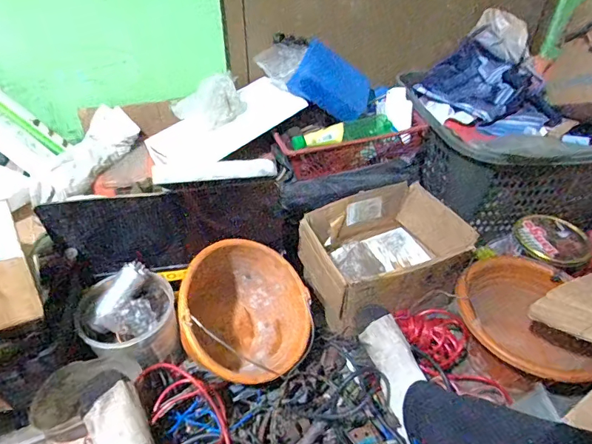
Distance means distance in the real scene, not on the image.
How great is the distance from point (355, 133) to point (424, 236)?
27.8 cm

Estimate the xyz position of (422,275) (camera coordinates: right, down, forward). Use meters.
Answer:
(0.236, 0.100, 0.800)

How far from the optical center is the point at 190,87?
0.994 meters

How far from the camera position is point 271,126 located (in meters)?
0.904

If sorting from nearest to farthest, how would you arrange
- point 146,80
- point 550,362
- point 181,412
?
point 181,412 → point 550,362 → point 146,80

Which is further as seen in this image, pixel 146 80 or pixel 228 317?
pixel 146 80

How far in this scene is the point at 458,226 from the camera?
893 mm

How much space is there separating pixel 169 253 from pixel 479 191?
65.5 cm

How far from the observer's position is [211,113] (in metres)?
0.861

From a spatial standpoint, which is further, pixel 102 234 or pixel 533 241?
pixel 533 241

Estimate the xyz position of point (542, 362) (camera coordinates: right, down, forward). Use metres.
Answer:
(0.489, 0.278, 0.862)

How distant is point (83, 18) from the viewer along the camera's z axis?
0.883 meters

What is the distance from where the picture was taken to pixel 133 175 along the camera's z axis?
0.899 metres

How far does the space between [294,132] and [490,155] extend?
0.412 m

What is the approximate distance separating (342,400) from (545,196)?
0.623m

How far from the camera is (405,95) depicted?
984mm

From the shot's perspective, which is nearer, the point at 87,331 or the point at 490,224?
the point at 87,331

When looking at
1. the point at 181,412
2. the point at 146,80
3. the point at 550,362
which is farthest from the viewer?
the point at 146,80

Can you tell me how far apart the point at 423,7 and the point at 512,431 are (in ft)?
3.135

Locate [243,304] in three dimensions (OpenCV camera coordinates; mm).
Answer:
(-112, 176, 907)

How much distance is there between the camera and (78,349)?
0.712 meters

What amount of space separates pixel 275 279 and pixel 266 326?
10.6 cm

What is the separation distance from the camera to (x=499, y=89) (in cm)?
105.0
